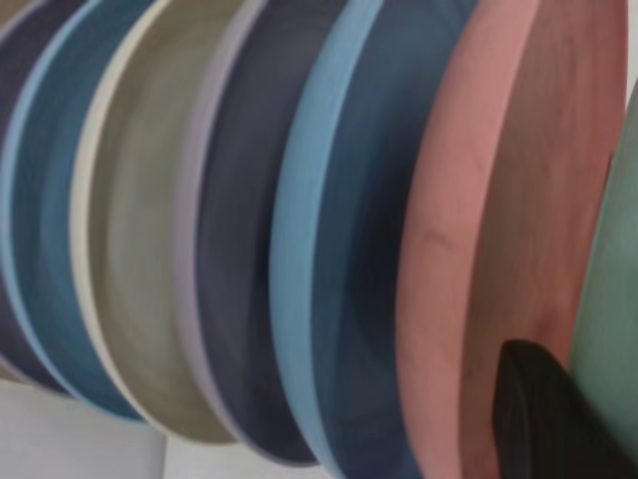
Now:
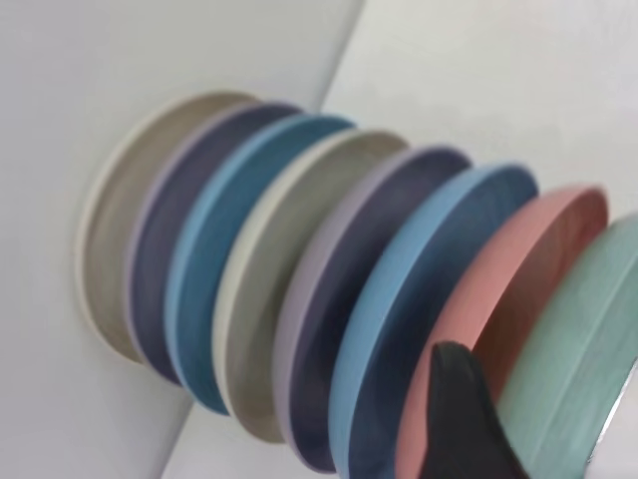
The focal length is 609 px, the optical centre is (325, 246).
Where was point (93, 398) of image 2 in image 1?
out of view
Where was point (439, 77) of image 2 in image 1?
out of view
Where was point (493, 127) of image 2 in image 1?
out of view
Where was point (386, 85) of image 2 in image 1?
out of view
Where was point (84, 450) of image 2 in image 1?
out of view
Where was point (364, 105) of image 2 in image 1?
out of view
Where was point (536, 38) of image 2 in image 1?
out of view
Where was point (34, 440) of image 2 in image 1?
out of view
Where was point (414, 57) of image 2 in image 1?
out of view
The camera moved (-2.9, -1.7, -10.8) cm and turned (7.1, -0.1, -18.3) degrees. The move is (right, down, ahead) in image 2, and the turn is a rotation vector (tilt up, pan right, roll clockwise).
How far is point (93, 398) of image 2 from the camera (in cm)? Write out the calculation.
Match in image 1: out of view, so can't triangulate
Depth by eye ≈ 36.3 cm
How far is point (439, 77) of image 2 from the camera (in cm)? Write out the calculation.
Match in image 1: out of view, so can't triangulate
Depth by eye ≈ 46.8 cm
